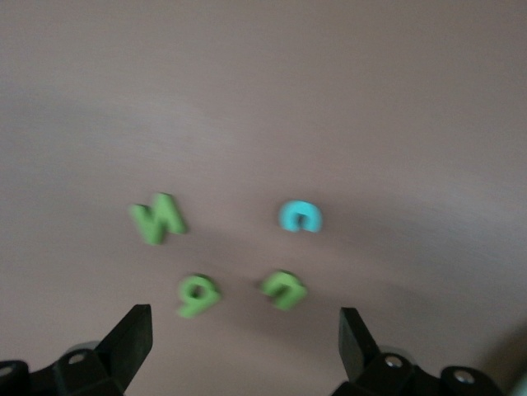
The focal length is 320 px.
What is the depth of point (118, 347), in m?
0.119
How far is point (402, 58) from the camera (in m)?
0.228
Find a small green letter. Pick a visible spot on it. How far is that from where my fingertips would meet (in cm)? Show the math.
Where the fingertips would meet: pixel (246, 322), depth ≈ 16.4 cm
Small green letter: pixel (200, 294), depth ≈ 24.3 cm
Forward = object depth - fingertip depth = 24.3 - 16.4 = 7.9 cm
Right of the fingertips ≈ -4.0 cm
Down from the fingertips ≈ 0.9 cm
Distance = sqrt(forward^2 + right^2 + down^2) = sqrt(7.9^2 + (-4.0)^2 + 0.9^2) = 8.9 cm
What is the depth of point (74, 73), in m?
0.236
